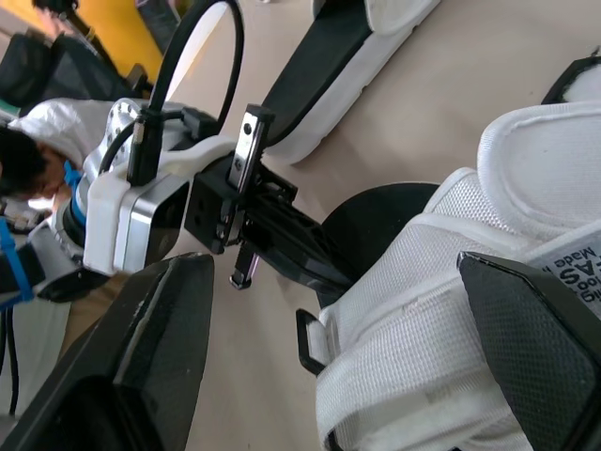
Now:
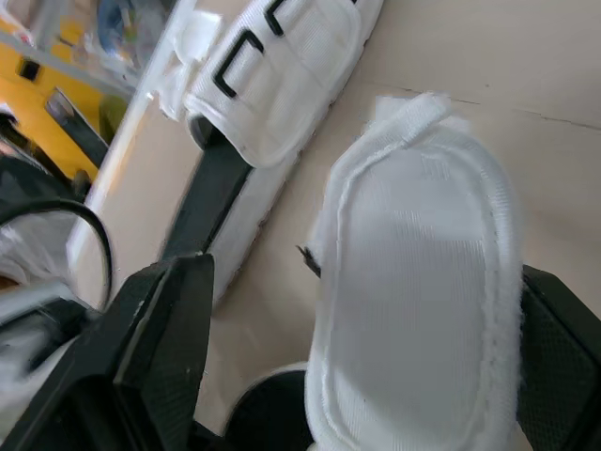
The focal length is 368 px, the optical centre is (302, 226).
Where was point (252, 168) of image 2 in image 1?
[371, 33]
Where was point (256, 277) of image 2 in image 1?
[350, 135]
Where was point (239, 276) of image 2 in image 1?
[332, 135]
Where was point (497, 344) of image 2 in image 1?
out of view
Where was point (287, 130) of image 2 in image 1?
[411, 1]
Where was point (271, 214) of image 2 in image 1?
[372, 84]
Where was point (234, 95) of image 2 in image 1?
out of view
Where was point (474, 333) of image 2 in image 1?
out of view
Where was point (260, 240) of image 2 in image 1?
[358, 105]
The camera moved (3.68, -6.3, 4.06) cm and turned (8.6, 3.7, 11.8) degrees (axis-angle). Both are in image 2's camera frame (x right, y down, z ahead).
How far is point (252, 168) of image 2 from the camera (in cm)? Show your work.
Same point in image 1: (371, 33)
Lens distortion: small
Without the rotation = (371, 33) rotated by (-8.6, -3.7, -11.8) degrees = (311, 93)
Parallax in y = 93 - 168 = -75 px
Pixels from centre = 93 - 226 = -133 px
Depth = (focal length × move down - pixels from centre × move ahead) / parallax = (368 × (-6.3) - (-133) × 4.06) / (-75) = (-2318.4 - (-539.98)) / (-75) = -1778.42 / (-75) = 23.7 cm
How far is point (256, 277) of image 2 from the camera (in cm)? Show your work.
Same point in image 1: (350, 135)
Lens distortion: small
Without the rotation = (350, 135) rotated by (-8.6, -3.7, -11.8) degrees = (312, 187)
Parallax in y = 187 - 277 = -90 px
Pixels from centre = 187 - 226 = -39 px
Depth = (focal length × move down - pixels from centre × move ahead) / parallax = (368 × (-6.3) - (-39) × 4.06) / (-90) = (-2318.4 - (-158.34)) / (-90) = -2160.06 / (-90) = 24.0 cm
